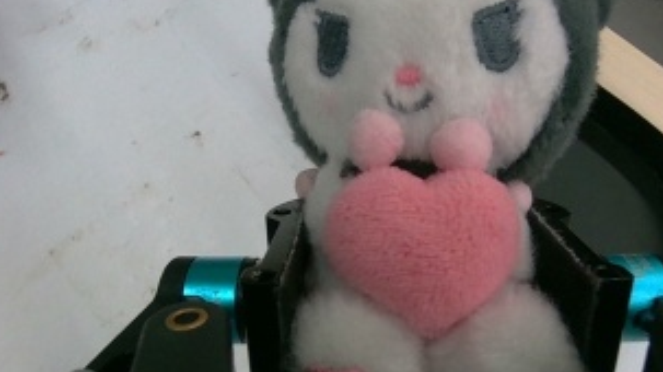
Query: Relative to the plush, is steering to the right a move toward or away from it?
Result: toward
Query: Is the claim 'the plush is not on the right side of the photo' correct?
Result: no
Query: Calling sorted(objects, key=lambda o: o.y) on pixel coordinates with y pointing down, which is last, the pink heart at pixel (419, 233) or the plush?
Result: the pink heart
